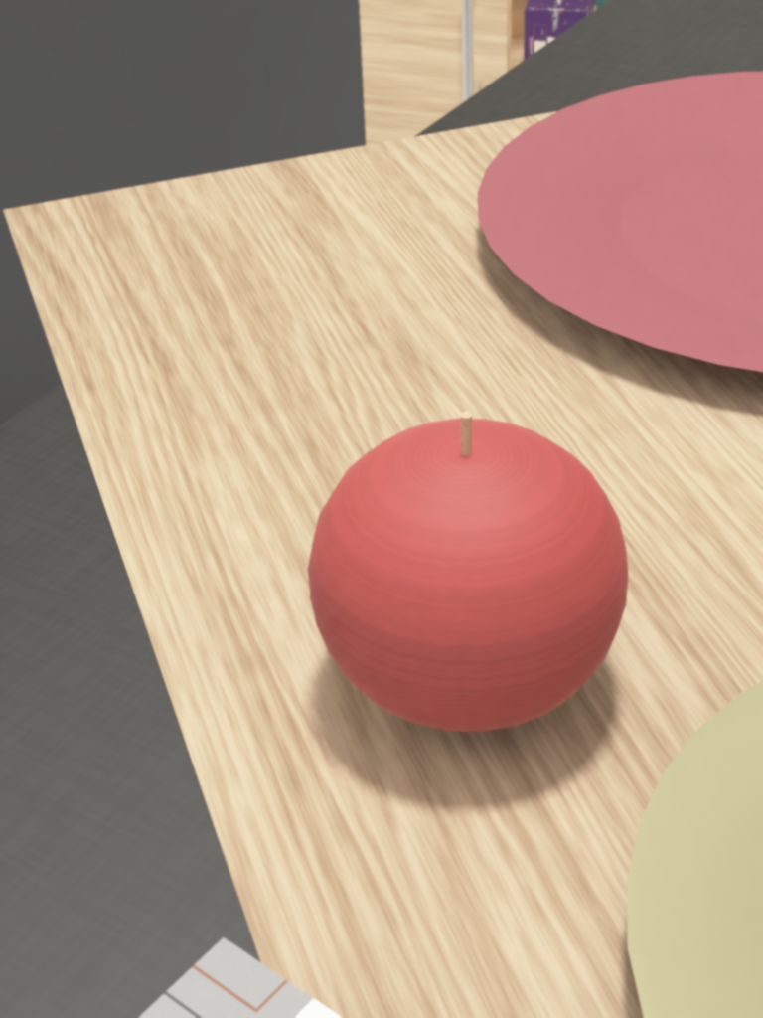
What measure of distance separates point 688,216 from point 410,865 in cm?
32.5

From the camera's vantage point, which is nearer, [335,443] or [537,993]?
[537,993]

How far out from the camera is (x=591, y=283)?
527 millimetres

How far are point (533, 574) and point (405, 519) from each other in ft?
0.099

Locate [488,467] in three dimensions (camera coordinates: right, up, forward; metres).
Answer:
(0.024, 0.009, 0.343)

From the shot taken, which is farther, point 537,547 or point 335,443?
point 335,443

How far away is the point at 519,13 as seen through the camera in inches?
75.60

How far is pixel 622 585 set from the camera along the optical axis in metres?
0.353

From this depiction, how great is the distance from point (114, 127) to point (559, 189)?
1.079 feet

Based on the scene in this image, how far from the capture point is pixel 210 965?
30.2cm

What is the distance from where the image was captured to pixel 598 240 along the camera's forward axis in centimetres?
56.3

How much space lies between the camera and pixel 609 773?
36.2 cm

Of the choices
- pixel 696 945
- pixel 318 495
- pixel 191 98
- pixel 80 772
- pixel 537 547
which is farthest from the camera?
pixel 191 98

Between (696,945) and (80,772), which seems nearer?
(696,945)

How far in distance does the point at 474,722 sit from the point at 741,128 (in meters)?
0.375

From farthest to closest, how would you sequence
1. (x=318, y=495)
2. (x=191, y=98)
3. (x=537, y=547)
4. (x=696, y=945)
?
1. (x=191, y=98)
2. (x=318, y=495)
3. (x=537, y=547)
4. (x=696, y=945)

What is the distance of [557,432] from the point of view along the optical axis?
47.7 cm

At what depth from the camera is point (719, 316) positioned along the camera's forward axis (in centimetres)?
51.4

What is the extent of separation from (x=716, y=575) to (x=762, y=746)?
0.257 ft

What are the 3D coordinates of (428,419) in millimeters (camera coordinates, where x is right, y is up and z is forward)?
(15, 28, 486)

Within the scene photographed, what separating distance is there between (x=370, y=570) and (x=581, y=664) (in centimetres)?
5.3

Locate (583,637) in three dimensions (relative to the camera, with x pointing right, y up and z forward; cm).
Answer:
(4.5, -2.8, 34.2)

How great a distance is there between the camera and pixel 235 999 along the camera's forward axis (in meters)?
0.295
